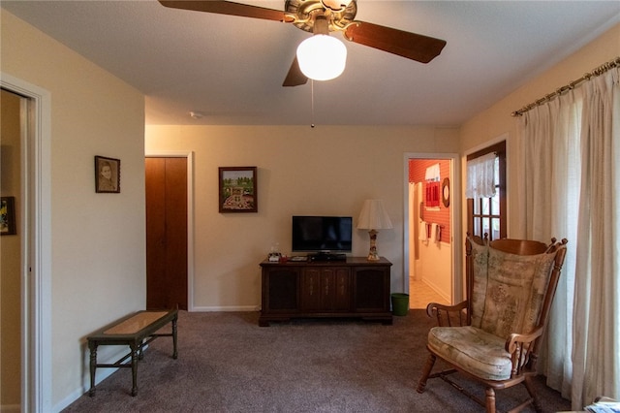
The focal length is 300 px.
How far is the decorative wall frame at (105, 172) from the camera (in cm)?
244.5
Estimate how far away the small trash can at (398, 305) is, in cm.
375.4
